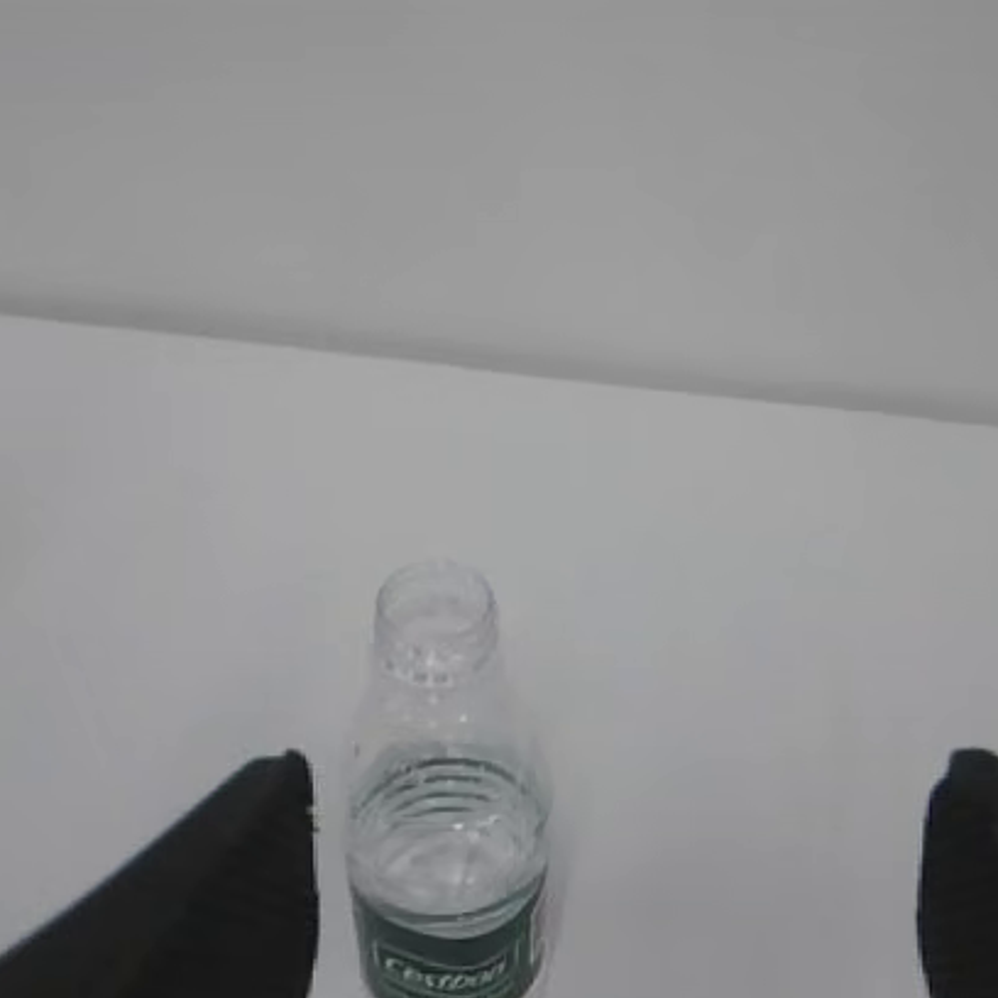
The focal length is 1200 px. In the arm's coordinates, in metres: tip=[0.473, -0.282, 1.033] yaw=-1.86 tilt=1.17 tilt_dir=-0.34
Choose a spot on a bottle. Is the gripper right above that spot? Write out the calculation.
Bottle: at (443, 823)
Spot straight below the gripper: below the image
Offset right in the image ≈ -0.022 m
Offset up in the image ≈ 0.096 m
Image right, in the arm's axes = (cos(yaw), sin(yaw)) = (cos(-1.86), sin(-1.86)) = (-0.285, -0.958)
Image up, in the arm's axes = (-sin(yaw), cos(yaw)) = (0.958, -0.285)
Move = offset right · image right + offset up · image up = -0.022 · (-0.285, -0.958) + 0.096 · (0.958, -0.285) = (0.098, -0.006) m
Target = tip + move = (0.473, -0.282) + (0.098, -0.006) = (0.571, -0.288) m
Distance to move = √(0.098² + (-0.006)²) = 0.098 m
Lined up (within 0.02 m)? 0.098 ≥ 0.02, so no
